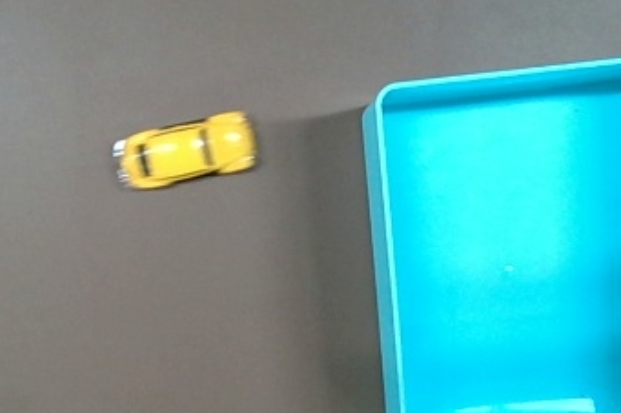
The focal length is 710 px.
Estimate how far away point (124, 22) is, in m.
0.572
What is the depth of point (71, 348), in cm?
60.9
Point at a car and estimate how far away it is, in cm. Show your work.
Pixel: (217, 144)
Endpoints: (117, 165), (254, 137)
Span in the image = √((254 - 117)² + (165 - 137)²) = 140 px
Actual span ≈ 11.6 cm
Depth = focal length × actual span / span in the image = 710 × 11.6 / 140 = 58.8 cm
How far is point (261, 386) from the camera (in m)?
0.612
